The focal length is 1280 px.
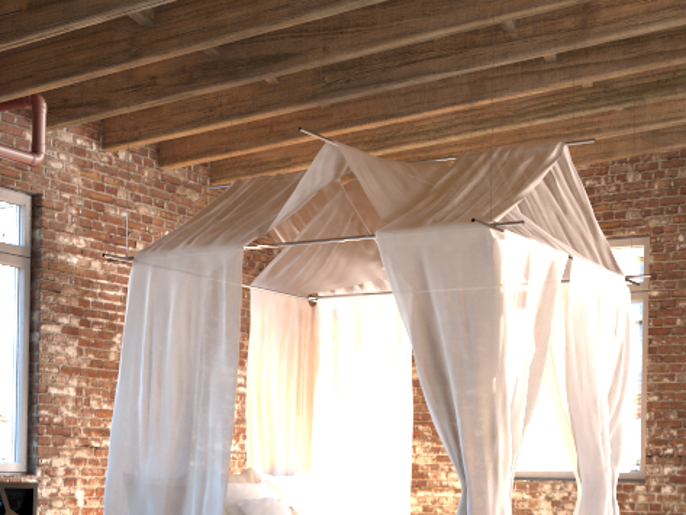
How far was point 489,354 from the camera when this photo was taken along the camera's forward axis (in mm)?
5971

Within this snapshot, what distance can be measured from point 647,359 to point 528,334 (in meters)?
3.21

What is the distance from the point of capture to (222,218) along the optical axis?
290 inches

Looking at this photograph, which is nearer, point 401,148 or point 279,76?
point 279,76

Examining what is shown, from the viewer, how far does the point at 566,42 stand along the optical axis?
7.23m

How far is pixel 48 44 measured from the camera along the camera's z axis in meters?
7.70

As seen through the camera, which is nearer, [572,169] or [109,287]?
[572,169]

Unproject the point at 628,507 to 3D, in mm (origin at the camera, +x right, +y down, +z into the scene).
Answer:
(2075, 1788, 9048)

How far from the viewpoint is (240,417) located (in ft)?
32.9

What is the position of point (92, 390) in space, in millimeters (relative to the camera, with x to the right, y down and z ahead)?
(-1691, 899, 8682)

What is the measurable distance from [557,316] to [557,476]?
221 centimetres

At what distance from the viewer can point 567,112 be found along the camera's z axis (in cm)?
845

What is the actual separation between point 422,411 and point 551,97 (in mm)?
2816

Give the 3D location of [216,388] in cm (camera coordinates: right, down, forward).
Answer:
(-66, 68, 672)

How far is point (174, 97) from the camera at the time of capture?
26.1ft

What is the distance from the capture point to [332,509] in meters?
8.17

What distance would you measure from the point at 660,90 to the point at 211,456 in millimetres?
3665

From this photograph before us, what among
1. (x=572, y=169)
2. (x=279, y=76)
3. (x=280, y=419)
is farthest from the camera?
(x=280, y=419)

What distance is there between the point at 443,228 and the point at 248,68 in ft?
6.65

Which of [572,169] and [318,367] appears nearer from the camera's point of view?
[572,169]

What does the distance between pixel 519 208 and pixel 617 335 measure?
0.92 m

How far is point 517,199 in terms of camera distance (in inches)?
249

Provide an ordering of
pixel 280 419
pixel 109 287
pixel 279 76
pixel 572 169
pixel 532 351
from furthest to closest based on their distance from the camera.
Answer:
pixel 109 287 → pixel 280 419 → pixel 279 76 → pixel 572 169 → pixel 532 351
